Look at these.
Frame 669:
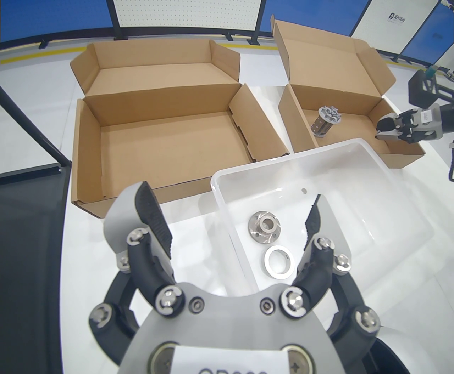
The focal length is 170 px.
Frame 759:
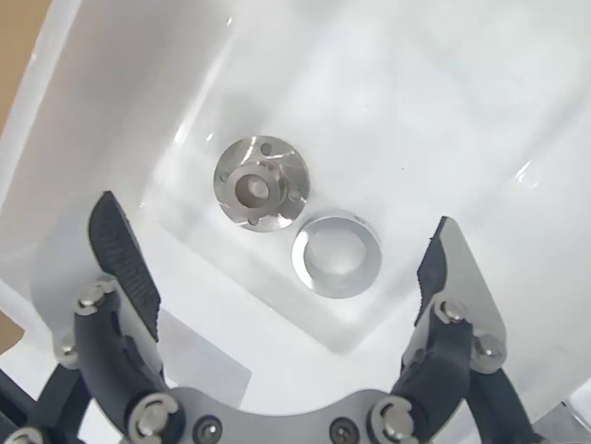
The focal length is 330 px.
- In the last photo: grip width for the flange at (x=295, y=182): 5.4 cm
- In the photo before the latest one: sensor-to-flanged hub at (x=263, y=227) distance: 28.4 cm
